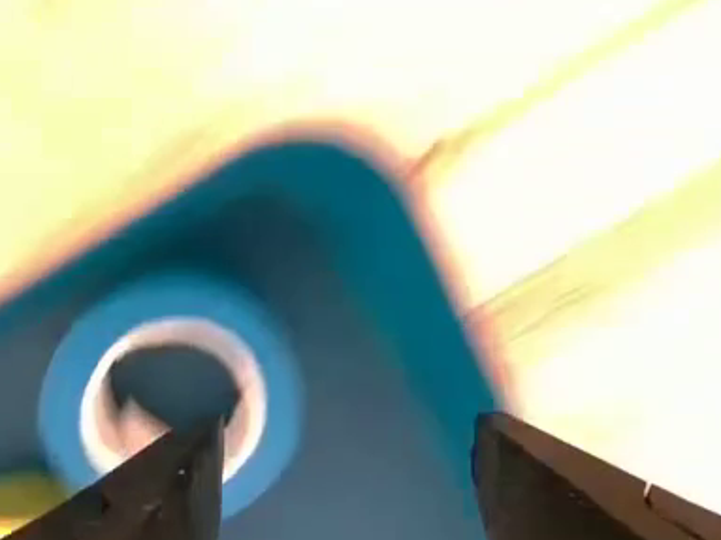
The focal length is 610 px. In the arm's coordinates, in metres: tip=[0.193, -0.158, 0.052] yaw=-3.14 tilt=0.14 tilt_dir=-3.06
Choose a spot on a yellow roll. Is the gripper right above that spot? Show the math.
Yellow roll: at (0, 505)
Where the gripper would land: (294, 318)
Offset right in the image ≈ -0.081 m
Offset up in the image ≈ -0.046 m
Image right, in the arm's axes = (cos(yaw), sin(yaw)) = (cos(-3.14), sin(-3.14)) = (-1.000, -0.002)
Image up, in the arm's axes = (-sin(yaw), cos(yaw)) = (0.002, -1.000)
Move = offset right * image right + offset up * image up = -0.081 * (-1.000, -0.002) + (-0.046) * (0.002, -1.000) = (0.081, 0.046) m
New position = tip + move = (0.193, -0.158) + (0.081, 0.046) = (0.274, -0.112) m
Length of the move = sqrt(0.081^2 + 0.046^2) = 0.093 m
Lined up (within 0.02 m)? 0.093 >= 0.02, so no
